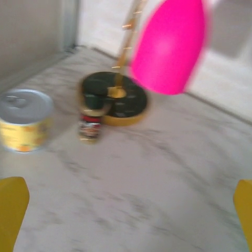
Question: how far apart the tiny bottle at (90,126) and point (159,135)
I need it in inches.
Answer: Roughly 5.8in.

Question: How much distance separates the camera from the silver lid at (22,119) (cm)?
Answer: Estimated at 27.7cm.

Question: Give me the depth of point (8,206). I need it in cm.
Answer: Around 8.0cm.

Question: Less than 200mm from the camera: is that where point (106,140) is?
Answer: no

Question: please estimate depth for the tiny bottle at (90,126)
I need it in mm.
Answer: 318mm.

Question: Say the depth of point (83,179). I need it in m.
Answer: That's 0.302m.

